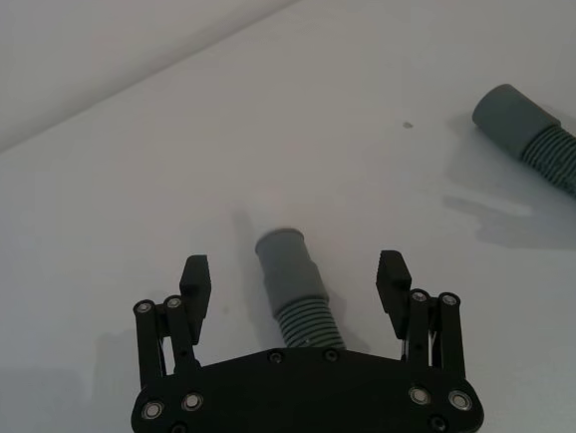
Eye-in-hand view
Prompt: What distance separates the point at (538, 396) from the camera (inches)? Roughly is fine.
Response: Approximately 7 inches.

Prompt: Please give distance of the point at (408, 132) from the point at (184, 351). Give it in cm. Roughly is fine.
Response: Around 21 centimetres.

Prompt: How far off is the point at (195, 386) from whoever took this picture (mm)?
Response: 104 millimetres.

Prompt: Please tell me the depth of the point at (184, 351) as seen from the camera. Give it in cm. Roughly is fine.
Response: Its depth is about 13 centimetres.

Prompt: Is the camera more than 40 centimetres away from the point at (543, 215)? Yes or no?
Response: No

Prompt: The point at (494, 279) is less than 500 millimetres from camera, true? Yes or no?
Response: Yes

